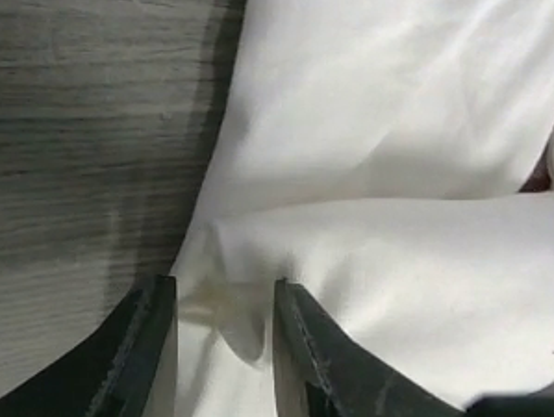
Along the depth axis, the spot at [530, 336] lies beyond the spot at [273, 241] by 49 millimeters.
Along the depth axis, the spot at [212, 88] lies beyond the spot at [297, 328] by 44 millimeters.
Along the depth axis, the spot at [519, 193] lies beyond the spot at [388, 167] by 46 millimeters.
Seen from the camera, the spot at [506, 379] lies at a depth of 206 millimeters.
